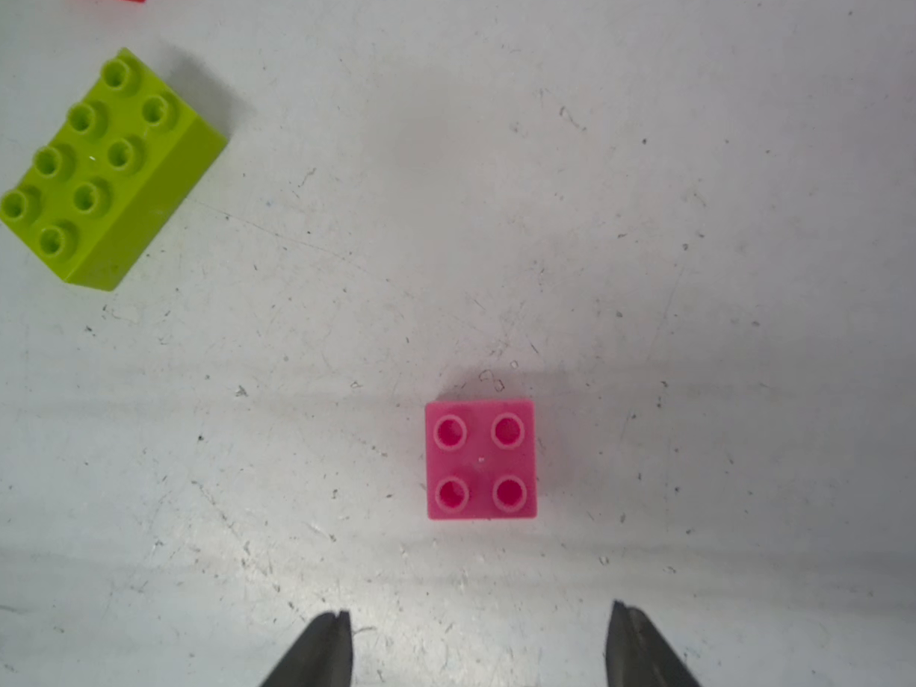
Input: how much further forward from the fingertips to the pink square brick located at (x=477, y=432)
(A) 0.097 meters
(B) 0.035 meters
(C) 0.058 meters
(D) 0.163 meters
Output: (C) 0.058 meters
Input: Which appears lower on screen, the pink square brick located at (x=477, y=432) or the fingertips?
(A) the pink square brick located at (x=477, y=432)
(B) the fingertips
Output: (B) the fingertips
